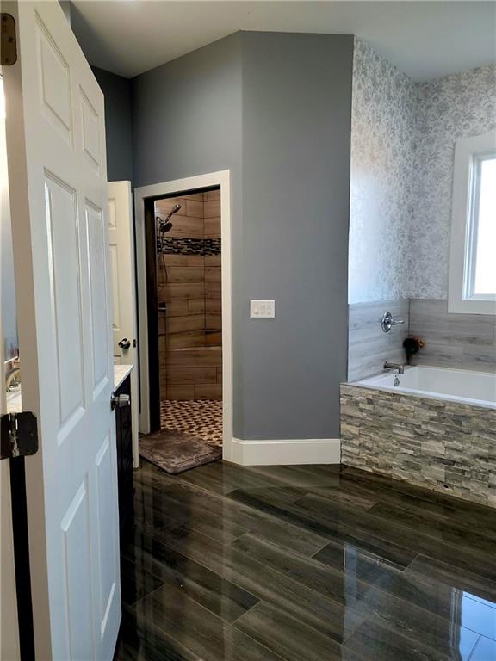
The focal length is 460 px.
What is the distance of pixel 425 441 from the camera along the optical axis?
2.93 m

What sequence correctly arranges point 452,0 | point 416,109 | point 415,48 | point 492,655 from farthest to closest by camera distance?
point 416,109
point 415,48
point 452,0
point 492,655

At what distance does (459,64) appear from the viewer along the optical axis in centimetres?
353

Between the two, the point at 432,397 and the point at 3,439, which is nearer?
the point at 3,439

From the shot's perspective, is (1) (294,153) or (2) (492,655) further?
(1) (294,153)

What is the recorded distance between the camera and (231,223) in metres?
3.22

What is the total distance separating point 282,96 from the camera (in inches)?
122

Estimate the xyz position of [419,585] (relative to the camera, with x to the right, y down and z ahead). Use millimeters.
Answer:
(746, 1109, 2018)

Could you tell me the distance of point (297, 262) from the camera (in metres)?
3.20

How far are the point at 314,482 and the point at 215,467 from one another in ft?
2.31

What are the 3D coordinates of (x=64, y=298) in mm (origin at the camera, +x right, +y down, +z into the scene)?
(-435, -76, 1100)

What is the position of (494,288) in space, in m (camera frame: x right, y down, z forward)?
(1.98, -0.33, 3.72)

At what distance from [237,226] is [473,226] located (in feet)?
6.56

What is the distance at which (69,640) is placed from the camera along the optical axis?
42.8 inches

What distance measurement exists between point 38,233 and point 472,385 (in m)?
3.62

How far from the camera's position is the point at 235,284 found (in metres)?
3.25

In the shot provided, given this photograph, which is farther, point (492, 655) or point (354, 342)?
point (354, 342)

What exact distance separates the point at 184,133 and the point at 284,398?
2.05m

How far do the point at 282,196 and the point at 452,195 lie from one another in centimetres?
158

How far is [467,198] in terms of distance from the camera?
3725 millimetres

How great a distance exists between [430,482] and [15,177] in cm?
288

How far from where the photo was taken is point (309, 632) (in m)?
1.75

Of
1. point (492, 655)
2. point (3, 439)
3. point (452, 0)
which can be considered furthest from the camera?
point (452, 0)
